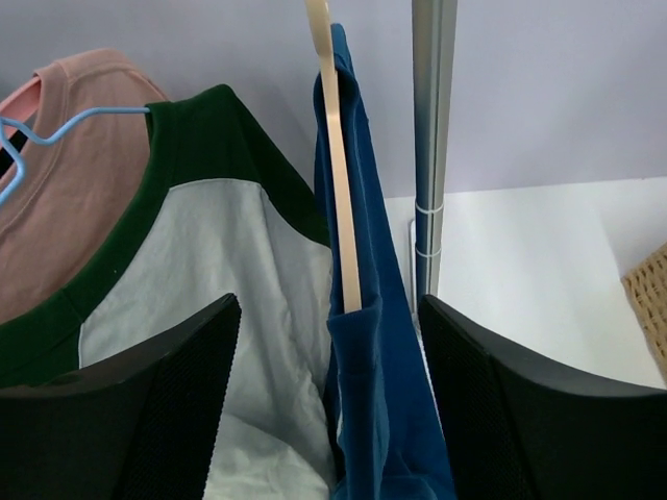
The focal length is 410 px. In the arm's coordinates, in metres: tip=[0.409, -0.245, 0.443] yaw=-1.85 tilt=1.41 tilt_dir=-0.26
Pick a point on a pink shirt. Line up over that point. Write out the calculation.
Pink shirt: at (63, 188)
Going straight down, the gripper lands at: (333, 320)
Error right in the picture ≈ -0.212 m
Error up in the picture ≈ 0.137 m
Picture right, in the arm's axes = (cos(yaw), sin(yaw)) = (cos(-1.85), sin(-1.85)) = (-0.276, -0.961)
Picture up, in the arm's axes = (-sin(yaw), cos(yaw)) = (0.961, -0.276)
Move = error right · picture right + error up · picture up = -0.212 · (-0.276, -0.961) + 0.137 · (0.961, -0.276) = (0.190, 0.166) m
Target = tip + move = (0.409, -0.245) + (0.190, 0.166) = (0.599, -0.079) m
Distance to move = √(0.190² + 0.166²) = 0.252 m
Lined up already (within 0.02 m)? 0.252 ≥ 0.02, so no
